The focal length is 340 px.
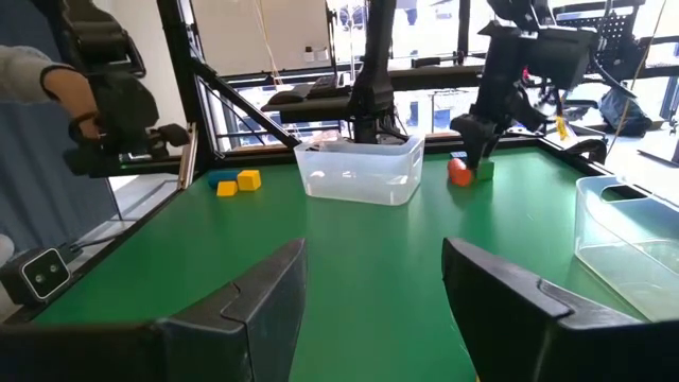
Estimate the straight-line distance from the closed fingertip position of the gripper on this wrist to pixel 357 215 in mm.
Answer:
401

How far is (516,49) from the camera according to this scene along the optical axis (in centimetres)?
47.2

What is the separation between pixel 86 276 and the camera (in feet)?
1.37

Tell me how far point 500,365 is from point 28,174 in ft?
8.68

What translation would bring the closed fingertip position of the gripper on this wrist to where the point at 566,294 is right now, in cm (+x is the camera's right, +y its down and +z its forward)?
(3.3, 0.1, -4.1)

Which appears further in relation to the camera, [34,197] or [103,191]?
[103,191]

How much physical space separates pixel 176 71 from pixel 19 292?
47.9 centimetres

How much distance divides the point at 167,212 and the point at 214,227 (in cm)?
12.3

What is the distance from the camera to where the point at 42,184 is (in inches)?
80.50

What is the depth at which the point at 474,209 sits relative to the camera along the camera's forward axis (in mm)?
500

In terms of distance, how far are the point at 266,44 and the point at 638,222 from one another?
348.3 centimetres

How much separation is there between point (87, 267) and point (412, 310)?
39.6 cm

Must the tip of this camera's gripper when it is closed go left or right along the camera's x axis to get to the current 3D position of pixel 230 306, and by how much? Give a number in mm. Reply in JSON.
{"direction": "left", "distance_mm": 32}

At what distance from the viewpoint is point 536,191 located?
0.54m

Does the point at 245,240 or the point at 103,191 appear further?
the point at 103,191

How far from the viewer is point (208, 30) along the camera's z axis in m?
3.45

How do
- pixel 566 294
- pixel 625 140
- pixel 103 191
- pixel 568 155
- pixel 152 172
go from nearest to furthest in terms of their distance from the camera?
pixel 566 294, pixel 568 155, pixel 152 172, pixel 103 191, pixel 625 140

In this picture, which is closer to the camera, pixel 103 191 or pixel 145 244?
pixel 145 244

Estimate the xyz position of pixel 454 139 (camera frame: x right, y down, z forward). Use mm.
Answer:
(246, -122, 789)

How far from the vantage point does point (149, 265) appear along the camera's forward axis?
0.43m

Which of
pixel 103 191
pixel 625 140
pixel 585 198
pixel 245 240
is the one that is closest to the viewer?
pixel 585 198

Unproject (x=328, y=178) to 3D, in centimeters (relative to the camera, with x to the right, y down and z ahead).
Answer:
(-2.9, -2.3, 55.3)

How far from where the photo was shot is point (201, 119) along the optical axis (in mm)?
726

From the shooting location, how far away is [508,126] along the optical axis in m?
0.53

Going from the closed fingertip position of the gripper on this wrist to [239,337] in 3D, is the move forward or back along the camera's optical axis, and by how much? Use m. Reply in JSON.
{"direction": "back", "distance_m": 0.052}

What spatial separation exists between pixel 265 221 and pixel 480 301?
18.17 inches

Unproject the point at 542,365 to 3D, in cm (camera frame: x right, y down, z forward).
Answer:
(3.4, 3.0, 6.0)
